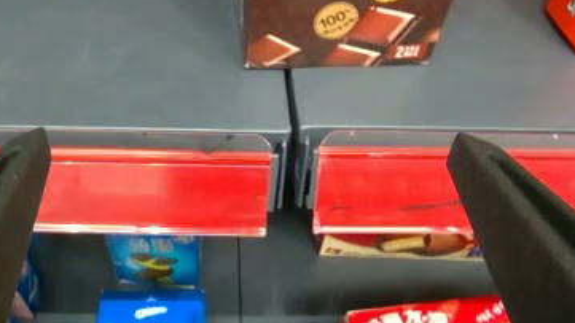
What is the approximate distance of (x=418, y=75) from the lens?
0.847 ft

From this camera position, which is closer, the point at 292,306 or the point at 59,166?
the point at 59,166

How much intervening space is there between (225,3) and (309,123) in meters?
0.097

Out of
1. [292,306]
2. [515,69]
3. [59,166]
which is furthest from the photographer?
[292,306]

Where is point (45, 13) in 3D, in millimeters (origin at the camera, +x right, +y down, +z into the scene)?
(-130, -80, 264)

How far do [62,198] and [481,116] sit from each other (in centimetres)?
18.9

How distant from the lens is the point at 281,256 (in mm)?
652

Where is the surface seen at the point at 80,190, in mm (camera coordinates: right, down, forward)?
(-91, 13, 219)

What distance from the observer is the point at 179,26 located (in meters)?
0.267

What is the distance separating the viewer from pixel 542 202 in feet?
0.346

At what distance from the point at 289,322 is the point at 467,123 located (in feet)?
1.395

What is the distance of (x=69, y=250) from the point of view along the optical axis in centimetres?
61.2

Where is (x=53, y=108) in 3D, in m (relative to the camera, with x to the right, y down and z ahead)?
(-0.105, -0.024, 0.222)

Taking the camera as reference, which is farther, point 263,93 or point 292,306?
point 292,306

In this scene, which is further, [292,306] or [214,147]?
[292,306]

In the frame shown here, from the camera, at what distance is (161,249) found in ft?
1.787

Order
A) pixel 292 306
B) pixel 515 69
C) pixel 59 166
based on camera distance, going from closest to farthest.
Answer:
pixel 59 166 < pixel 515 69 < pixel 292 306

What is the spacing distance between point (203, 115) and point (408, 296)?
48.3 centimetres

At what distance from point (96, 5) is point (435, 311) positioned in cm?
40.9

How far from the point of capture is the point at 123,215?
22.8 centimetres

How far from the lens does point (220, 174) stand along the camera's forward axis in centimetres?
22.2

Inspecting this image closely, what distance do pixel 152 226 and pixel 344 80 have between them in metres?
0.113

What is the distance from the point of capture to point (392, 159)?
22.9cm
